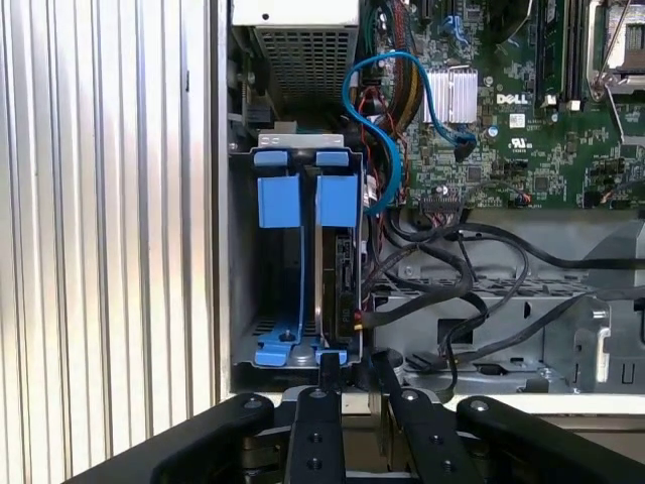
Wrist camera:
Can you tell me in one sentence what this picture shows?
A black gripper reaches into an open Dell computer case, with a blue-tabbed drive bay, loose cables and a green circuit board in view, beside a ribbed metallic surface.
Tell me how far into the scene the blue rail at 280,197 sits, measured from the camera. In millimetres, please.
206 millimeters.
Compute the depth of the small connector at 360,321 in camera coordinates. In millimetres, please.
210 millimeters.
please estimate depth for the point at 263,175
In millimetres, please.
209 millimeters.
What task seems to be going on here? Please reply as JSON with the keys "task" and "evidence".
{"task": "apparently working on or taking apart the inside of a desktop computer, near its drive bay", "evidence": "the case is open and the black gripper's fingers are at the edge of the bay with blue plastic parts"}
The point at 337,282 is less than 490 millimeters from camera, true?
Yes.
